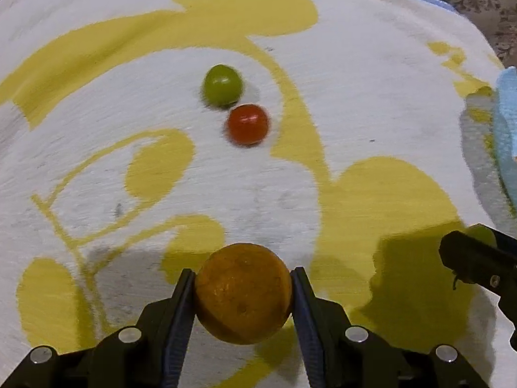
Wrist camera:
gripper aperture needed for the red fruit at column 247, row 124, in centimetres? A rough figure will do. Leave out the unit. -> 3
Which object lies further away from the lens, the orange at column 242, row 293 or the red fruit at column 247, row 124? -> red fruit
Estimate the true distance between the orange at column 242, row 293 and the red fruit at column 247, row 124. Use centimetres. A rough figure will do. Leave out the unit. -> 12
